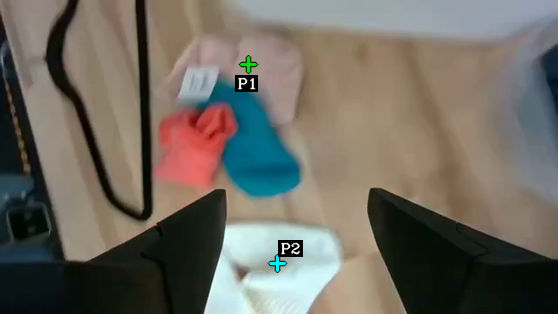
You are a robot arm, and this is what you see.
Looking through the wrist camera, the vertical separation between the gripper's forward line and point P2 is 6 inches down.
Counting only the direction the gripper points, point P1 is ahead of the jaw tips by 9 inches.
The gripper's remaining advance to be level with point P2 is 6 inches.
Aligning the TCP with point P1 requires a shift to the left.
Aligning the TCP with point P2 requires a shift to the left.
